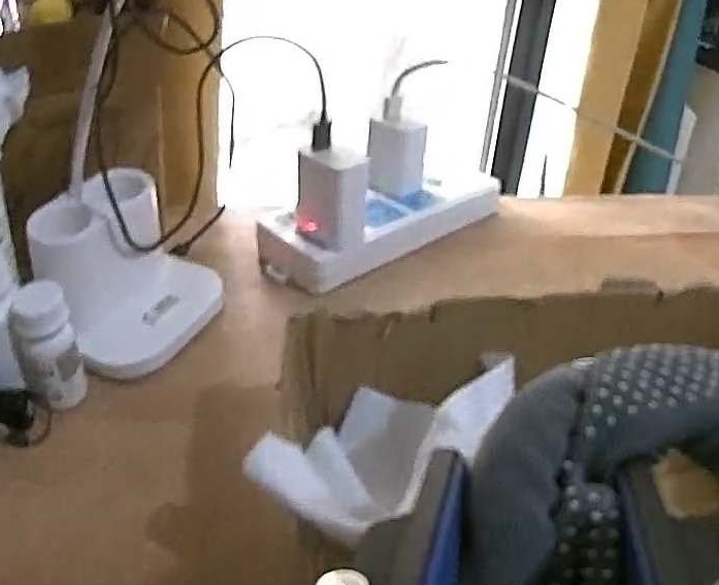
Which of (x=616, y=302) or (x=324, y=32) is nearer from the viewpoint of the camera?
(x=616, y=302)

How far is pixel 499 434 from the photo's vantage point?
4.38 inches

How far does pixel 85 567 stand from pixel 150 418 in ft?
0.30

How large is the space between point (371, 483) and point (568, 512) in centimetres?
18.2

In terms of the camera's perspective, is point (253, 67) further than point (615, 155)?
Yes

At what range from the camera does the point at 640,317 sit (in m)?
0.29

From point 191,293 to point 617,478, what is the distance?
31.7cm

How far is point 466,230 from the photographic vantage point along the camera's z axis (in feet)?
1.58

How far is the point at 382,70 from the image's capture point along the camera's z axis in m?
1.92

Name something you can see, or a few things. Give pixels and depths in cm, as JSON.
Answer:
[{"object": "grey dotted glove", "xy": [590, 432], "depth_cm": 10.7}, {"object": "desk lamp", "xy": [157, 286], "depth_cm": 38.3}, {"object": "open cardboard box", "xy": [435, 317], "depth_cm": 27.9}]

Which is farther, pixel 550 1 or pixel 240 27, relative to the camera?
pixel 240 27

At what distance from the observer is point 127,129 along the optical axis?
398mm

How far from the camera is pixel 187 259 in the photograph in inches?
16.91

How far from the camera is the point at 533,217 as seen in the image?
0.50 m

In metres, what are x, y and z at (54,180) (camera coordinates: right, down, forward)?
(-0.212, -0.074, 0.391)

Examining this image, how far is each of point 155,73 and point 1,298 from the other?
179 mm

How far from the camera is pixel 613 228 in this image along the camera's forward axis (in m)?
0.49

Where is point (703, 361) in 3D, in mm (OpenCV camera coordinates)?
(70, 14, 117)
